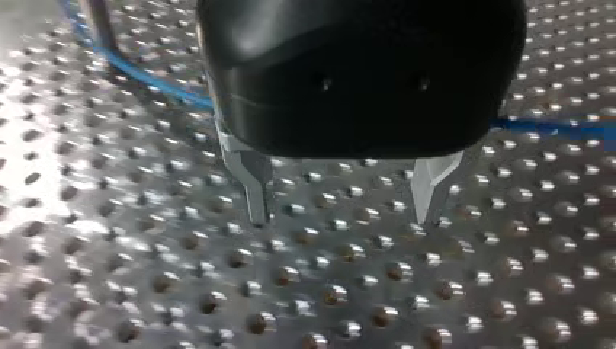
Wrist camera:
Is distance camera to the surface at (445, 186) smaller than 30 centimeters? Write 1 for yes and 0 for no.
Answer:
1
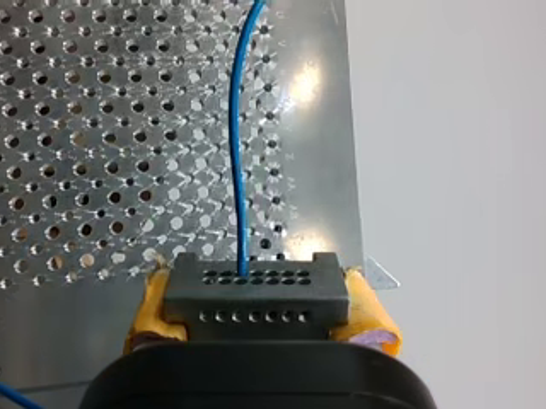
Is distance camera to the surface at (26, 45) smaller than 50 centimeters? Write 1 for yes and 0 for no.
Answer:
1
